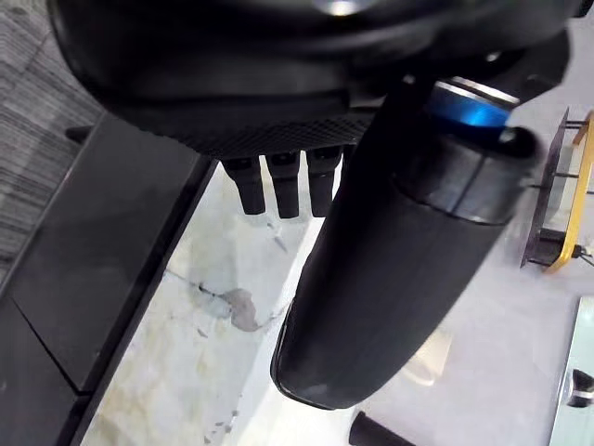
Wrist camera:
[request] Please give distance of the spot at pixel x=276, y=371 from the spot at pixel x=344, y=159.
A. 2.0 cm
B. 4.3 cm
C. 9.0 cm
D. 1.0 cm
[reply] C
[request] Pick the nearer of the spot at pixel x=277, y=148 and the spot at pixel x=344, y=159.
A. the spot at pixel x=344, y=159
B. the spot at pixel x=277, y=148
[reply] B
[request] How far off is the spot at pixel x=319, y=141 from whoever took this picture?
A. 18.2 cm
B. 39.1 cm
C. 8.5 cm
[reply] C
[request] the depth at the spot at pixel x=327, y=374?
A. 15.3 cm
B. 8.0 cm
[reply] B
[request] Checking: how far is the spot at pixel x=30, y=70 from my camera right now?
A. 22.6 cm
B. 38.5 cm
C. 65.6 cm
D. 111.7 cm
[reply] C
